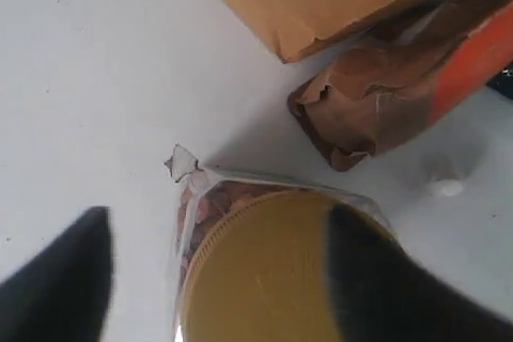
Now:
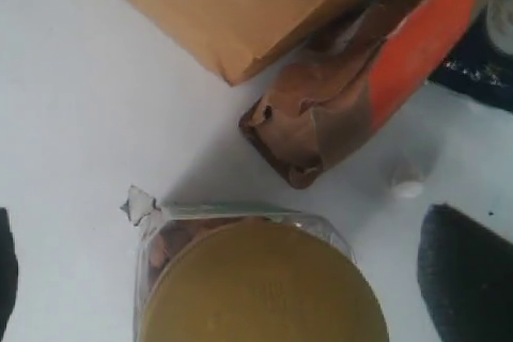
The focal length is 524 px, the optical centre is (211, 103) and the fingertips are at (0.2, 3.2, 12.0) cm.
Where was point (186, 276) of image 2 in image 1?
[240, 232]
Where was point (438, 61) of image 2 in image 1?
[503, 66]
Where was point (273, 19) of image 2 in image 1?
[351, 3]
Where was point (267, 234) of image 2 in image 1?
[320, 206]
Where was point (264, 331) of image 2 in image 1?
[308, 295]
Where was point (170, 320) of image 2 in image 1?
[220, 270]
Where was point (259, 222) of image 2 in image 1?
[310, 193]
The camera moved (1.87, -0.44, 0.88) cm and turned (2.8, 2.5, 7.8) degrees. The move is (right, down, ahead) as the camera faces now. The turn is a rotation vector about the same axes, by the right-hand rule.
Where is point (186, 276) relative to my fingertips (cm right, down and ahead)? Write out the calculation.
In image 1: (240, 232)
Lens distortion: small
With the camera's turn undone = (240, 232) rotated by (-2.8, -2.5, -7.8) degrees = (237, 255)
Disparity in x = 237 − 186 = 51 px
Pixels from centre = 237 − 211 = 26 px
Depth = (focal length × move right − pixels from centre × move ahead) / disparity = (524 × 1.87 − 26 × 0.88) / 51 = (979.88 − 22.88) / 51 = 957 / 51 = 18.8 cm
Right of the camera = (x − centre x) × depth / focal length = (186 − 211) × 18.8 / 524 = -0.9 cm
Down from the camera = (y − centre y) × depth / focal length = (276 − 103) × 18.8 / 524 = 6.2 cm
Offset = (right, down, depth) − fingertips = (-0.9, 6.2, 18.8) − (0.2, 3.2, 12.0) = (-1.1, 3.0, 6.8) cm
If I closed now, would that point be between the fingertips? no
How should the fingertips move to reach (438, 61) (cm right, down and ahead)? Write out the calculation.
In image 1: (503, 66)
Lens distortion: small, but the shift is too small to rely on once the turn is undone
Estimated depth ≈ 26.5 cm
Right of the camera = (x − centre x) × depth / focal length = (438 − 211) × 26.5 / 524 = 11.5 cm
Down from the camera = (y − centre y) × depth / focal length = (61 − 103) × 26.5 / 524 = -2.1 cm
Offset = (right, down, depth) − fingertips = (11.5, -2.1, 26.5) − (0.2, 3.2, 12.0) = (11.3, -5.3, 14.5) cm
If I closed now, would that point be between the fingertips? no
